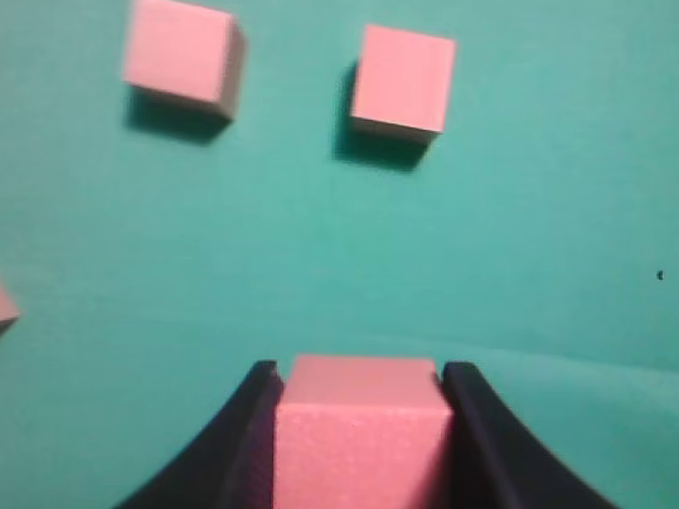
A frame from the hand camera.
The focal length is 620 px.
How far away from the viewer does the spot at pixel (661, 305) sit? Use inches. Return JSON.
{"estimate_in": 9}
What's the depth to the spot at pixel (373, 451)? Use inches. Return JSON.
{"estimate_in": 4}
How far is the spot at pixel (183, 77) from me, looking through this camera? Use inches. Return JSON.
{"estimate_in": 8}
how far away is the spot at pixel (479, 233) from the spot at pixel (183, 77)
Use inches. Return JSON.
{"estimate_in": 5}
